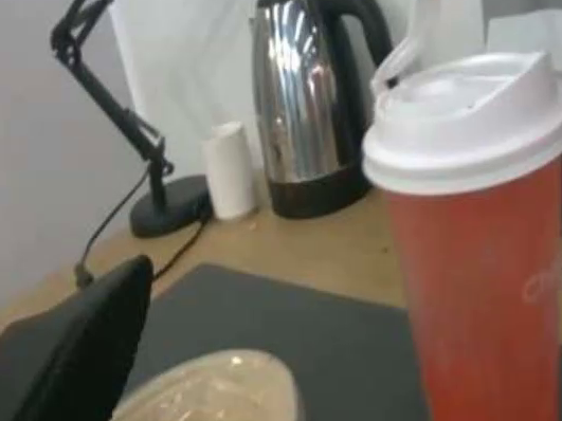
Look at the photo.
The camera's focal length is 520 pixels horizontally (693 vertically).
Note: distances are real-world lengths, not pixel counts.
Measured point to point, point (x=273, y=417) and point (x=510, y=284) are 15.5 cm apart.
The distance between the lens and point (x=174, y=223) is 80.7 cm.
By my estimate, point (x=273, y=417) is 30.0 cm from the camera.
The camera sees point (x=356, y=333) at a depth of 46.3 cm.
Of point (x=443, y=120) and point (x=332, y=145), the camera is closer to point (x=443, y=120).
